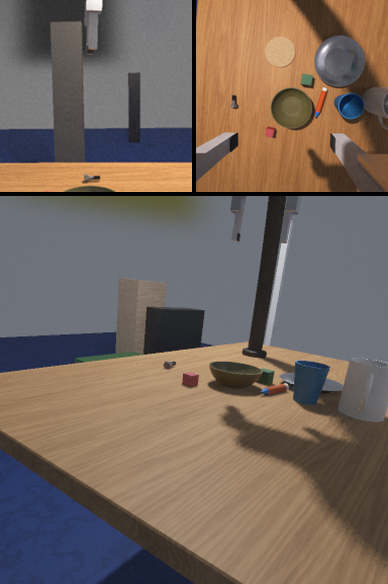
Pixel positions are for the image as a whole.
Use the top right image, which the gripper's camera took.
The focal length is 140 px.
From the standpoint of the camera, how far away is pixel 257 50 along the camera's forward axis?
18.13 inches

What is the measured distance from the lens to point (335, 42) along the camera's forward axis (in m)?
0.437

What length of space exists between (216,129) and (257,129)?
0.144 meters

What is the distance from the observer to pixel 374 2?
436 millimetres

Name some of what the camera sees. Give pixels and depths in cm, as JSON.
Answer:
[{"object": "plate", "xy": [339, 60], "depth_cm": 44.8}, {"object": "block", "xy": [306, 79], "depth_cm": 42.8}, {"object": "marker", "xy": [320, 101], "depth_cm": 44.6}, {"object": "cup", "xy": [349, 105], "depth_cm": 44.6}, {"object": "bowl", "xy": [291, 107], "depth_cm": 46.5}, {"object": "coaster", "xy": [280, 51], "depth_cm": 45.4}]

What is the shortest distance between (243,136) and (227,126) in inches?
2.72

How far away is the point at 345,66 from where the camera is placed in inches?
17.67

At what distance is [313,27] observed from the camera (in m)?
0.449

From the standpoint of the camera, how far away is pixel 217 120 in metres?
0.481

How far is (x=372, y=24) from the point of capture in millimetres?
441

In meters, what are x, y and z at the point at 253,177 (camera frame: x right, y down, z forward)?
(-0.139, 0.291, 0.490)

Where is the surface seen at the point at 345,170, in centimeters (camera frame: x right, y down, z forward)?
(18.7, 26.5, 47.6)

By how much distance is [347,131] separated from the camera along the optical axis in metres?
0.467

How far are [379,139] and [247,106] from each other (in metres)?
0.472

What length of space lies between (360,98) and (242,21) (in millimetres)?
444
